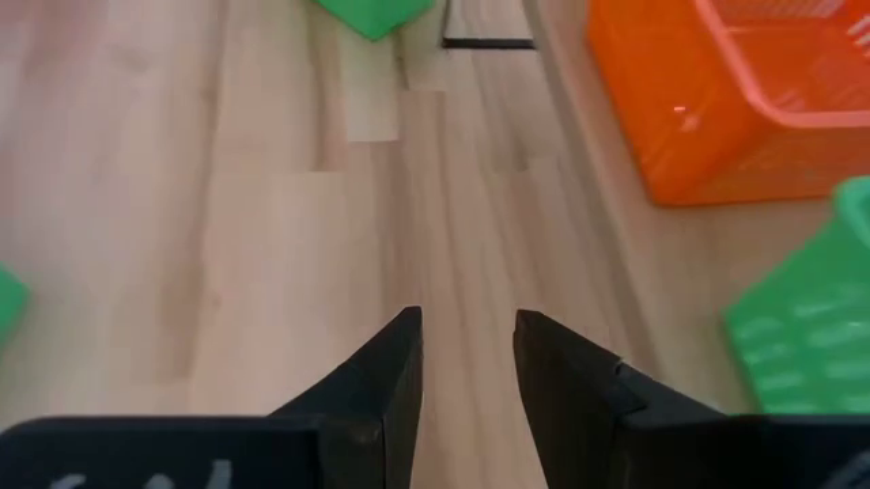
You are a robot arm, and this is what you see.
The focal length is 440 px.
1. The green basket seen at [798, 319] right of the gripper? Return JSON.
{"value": true}
